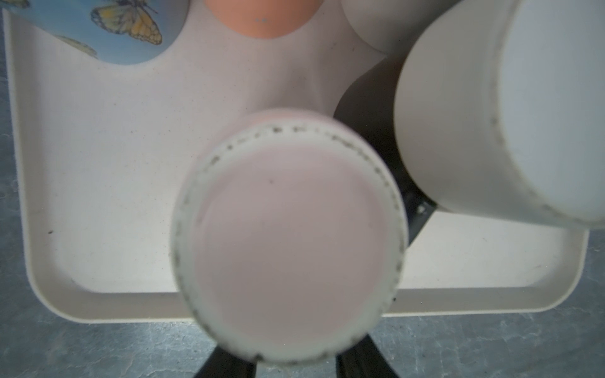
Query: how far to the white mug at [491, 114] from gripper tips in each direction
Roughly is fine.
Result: Looks like 45 millimetres to the right, 80 millimetres up and 13 millimetres back.
